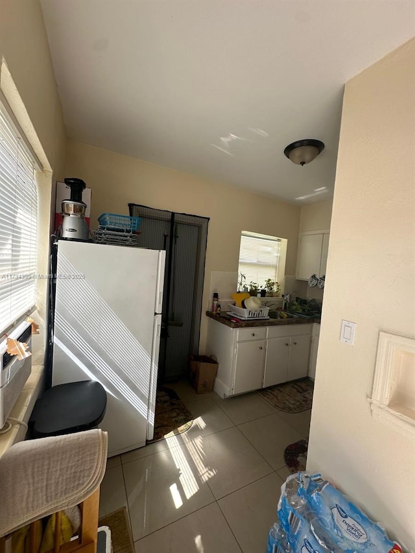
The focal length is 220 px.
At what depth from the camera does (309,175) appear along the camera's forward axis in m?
2.34

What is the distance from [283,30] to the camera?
94cm

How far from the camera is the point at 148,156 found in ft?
7.30

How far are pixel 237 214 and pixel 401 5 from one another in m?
2.17

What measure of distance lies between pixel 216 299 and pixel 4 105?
2.38m

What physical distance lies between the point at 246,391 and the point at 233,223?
209 cm

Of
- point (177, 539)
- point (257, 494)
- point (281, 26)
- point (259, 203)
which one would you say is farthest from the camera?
point (259, 203)

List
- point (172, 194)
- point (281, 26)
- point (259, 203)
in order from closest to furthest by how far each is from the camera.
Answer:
point (281, 26)
point (172, 194)
point (259, 203)

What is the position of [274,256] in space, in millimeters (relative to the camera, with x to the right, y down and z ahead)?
(1074, -322, 3471)

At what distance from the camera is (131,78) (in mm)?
1275

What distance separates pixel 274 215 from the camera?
3.24m

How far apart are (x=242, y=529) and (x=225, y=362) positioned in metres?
1.32

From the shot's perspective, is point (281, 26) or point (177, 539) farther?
point (177, 539)

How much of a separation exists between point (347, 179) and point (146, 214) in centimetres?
190

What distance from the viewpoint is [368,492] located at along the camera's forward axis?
98cm

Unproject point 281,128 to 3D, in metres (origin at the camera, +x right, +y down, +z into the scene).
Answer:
(0.55, -1.10, 1.60)

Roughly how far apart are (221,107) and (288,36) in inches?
21.7

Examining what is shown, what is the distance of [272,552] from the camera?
105cm

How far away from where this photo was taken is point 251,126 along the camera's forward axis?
1.61m

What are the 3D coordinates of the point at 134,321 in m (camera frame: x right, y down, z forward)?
(-0.53, 0.33, 1.58)

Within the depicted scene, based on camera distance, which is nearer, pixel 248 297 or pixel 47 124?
pixel 47 124

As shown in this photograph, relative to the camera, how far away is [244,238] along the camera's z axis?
3170 millimetres

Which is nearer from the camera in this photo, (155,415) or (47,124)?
(47,124)
